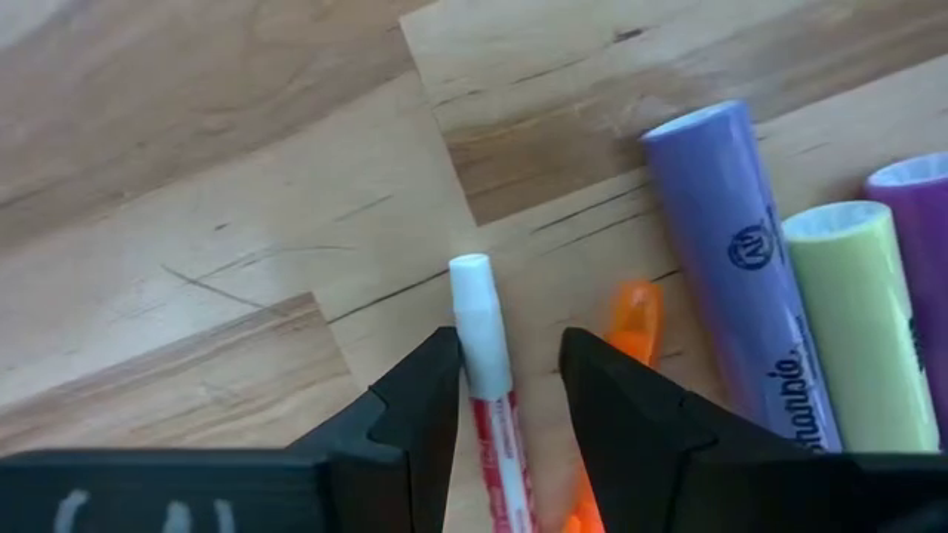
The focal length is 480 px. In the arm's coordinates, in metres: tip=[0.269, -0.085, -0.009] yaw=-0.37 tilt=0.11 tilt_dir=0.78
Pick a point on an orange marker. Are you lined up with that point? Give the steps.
Orange marker: pixel (630, 326)
Going straight down, the gripper lands at: (521, 355)
Gap right in the picture ≈ 0.022 m
Gap up in the picture ≈ 0.011 m
Picture right, in the arm's axes = (cos(yaw), sin(yaw)) = (cos(-0.37), sin(-0.37)) = (0.932, -0.362)
Picture up, in the arm's axes = (-sin(yaw), cos(yaw)) = (0.362, 0.932)
Move = gap right · picture right + gap up · picture up = 0.022 · (0.932, -0.362) + 0.011 · (0.362, 0.932) = (0.024, 0.002) m
New position = tip + move = (0.269, -0.085) + (0.024, 0.002) = (0.293, -0.083) m
Length of the move = √(0.024² + 0.002²) = 0.024 m
Lined up (within 0.02 m)? 0.024 ≥ 0.02, so no
